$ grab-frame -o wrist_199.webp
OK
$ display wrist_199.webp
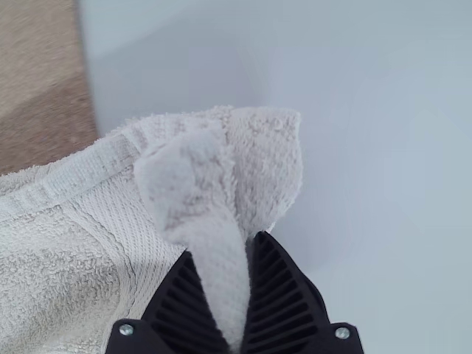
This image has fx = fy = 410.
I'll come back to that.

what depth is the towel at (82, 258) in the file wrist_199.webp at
I'd estimate 12.6 centimeters.
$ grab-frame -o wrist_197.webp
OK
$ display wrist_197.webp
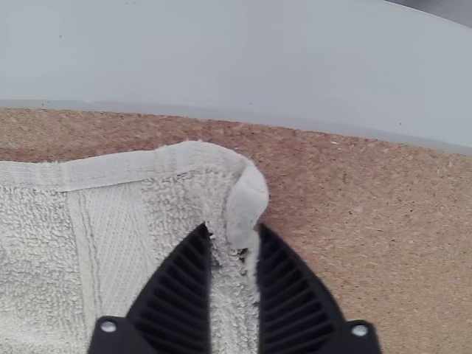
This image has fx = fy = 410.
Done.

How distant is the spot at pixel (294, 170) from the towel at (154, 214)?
It's about 4.5 centimeters.
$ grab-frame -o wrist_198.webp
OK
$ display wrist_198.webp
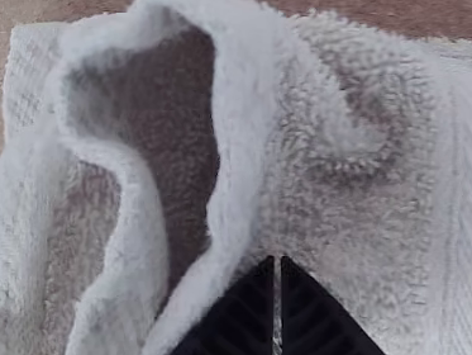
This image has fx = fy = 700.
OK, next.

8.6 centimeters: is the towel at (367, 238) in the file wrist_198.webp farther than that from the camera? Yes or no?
yes
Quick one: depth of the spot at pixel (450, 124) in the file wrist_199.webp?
13.1 centimeters, roughly.
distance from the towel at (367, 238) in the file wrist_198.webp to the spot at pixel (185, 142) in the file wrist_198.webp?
approx 4.7 centimeters
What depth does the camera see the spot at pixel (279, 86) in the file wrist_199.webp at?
Estimated at 13.6 centimeters.
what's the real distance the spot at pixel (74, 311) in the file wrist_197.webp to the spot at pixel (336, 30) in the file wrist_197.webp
roughly 13.3 centimeters
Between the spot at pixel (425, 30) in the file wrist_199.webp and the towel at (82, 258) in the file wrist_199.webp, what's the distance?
Approximately 15.1 centimeters.
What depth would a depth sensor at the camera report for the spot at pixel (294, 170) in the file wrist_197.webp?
It's 12.4 centimeters away.
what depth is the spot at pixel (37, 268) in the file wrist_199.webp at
12.6 centimeters or so.
